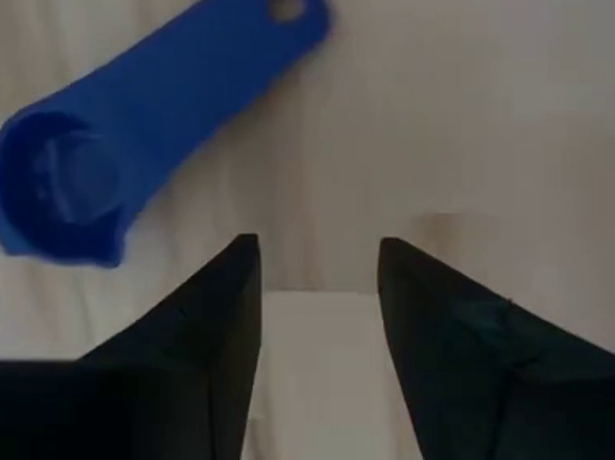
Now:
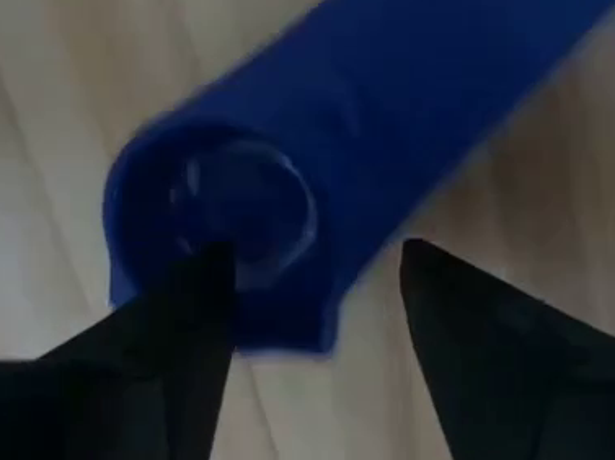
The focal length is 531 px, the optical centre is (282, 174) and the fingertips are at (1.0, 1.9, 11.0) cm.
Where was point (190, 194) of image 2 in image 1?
[49, 162]
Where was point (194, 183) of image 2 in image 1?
[53, 154]
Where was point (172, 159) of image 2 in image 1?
[33, 139]
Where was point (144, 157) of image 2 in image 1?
[18, 132]
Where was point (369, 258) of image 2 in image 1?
[145, 203]
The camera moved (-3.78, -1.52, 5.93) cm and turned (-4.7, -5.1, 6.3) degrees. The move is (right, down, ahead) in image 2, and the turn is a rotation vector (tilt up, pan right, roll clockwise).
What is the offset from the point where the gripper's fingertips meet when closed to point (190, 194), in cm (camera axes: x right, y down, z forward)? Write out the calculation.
Match in image 1: (49, 162)
Lens distortion: small
Corrected for the turn = (49, 162) rotated by (4.7, 5.1, -6.3) degrees = (100, 142)
Shift in x = 100 - 190 = -90 px
Pixels from centre = 100 - 282 = -182 px
Depth = (focal length * move right - pixels from centre * move ahead) / shift = (531 * (-3.78) - (-182) * 5.93) / (-90) = (-2007.18 - (-1079.26)) / (-90) = -927.92 / (-90) = 10.3 cm
Right of the camera = (x - centre x) * depth / focal length = (190 - 282) * 10.3 / 531 = -1.8 cm
Down from the camera = (y - centre y) * depth / focal length = (194 - 174) * 10.3 / 531 = 0.4 cm
From the fingertips = (right, down, depth) - fingertips = (-1.8, 0.4, 10.3) - (1.0, 1.9, 11.0) = (-2.8, -1.5, -0.7) cm
Between the fingers? maybe
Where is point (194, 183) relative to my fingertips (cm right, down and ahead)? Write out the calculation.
Match in image 1: (53, 154)
Lens distortion: small
Corrected for the turn = (53, 154) rotated by (4.7, 5.1, -6.3) degrees = (103, 134)
Shift in x = 103 - 194 = -91 px
Pixels from centre = 103 - 282 = -179 px
Depth = (focal length * move right - pixels from centre * move ahead) / shift = (531 * (-3.78) - (-179) * 5.93) / (-91) = (-2007.18 - (-1061.47)) / (-91) = -945.71 / (-91) = 10.4 cm
Right of the camera = (x - centre x) * depth / focal length = (194 - 282) * 10.4 / 531 = -1.7 cm
Down from the camera = (y - centre y) * depth / focal length = (183 - 174) * 10.4 / 531 = 0.2 cm
From the fingertips = (right, down, depth) - fingertips = (-1.7, 0.2, 10.4) - (1.0, 1.9, 11.0) = (-2.7, -1.7, -0.6) cm
Between the fingers? no
